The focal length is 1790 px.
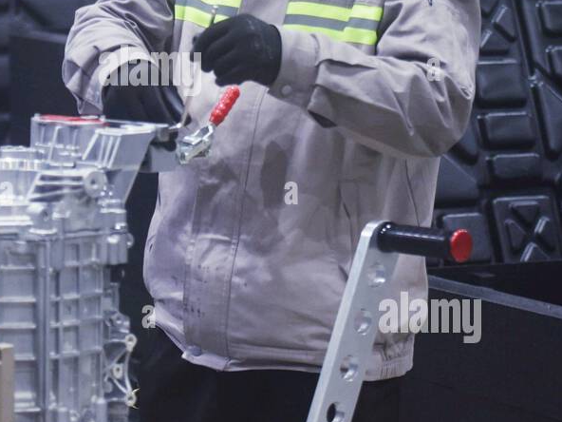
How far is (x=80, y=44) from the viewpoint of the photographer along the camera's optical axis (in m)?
2.13

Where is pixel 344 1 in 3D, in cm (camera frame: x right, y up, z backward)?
(8, 25, -213)

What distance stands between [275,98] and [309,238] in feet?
0.65

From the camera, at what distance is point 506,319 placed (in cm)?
322

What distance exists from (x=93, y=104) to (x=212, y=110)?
140 mm

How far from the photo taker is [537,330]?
3162 mm

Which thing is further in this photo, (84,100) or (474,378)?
(474,378)

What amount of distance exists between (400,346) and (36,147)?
544 millimetres

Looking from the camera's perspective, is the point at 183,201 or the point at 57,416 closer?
the point at 57,416

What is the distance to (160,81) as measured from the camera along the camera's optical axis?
83.7 inches

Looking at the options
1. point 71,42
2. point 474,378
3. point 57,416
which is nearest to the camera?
point 57,416

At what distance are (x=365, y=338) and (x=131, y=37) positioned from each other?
1.73 feet

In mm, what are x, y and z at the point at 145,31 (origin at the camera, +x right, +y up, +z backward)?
(-174, 230, -2287)

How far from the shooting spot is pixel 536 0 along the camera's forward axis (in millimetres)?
4293

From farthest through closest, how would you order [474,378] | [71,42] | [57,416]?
[474,378] > [71,42] > [57,416]

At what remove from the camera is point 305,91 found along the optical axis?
1.92 metres

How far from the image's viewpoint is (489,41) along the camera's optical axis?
4.21 metres

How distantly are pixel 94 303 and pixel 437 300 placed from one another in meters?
1.55

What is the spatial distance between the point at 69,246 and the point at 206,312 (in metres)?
0.39

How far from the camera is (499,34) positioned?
13.9 ft

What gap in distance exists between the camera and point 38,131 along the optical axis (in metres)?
1.99

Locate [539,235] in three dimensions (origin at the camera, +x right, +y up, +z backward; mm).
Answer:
(590, -54, -4149)

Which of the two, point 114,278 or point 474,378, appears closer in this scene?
point 114,278
